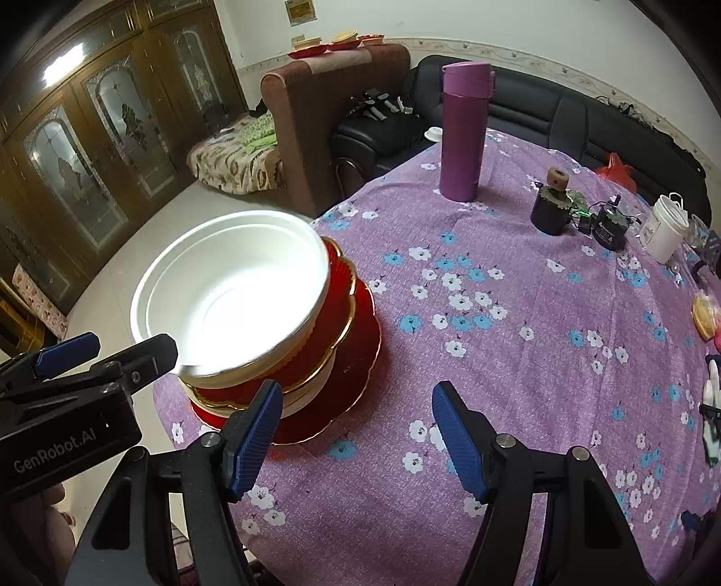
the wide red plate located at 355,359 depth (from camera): 8.9 inches
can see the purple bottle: Yes
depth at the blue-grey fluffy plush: No blue-grey fluffy plush in this image
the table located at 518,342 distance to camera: 10.0 inches
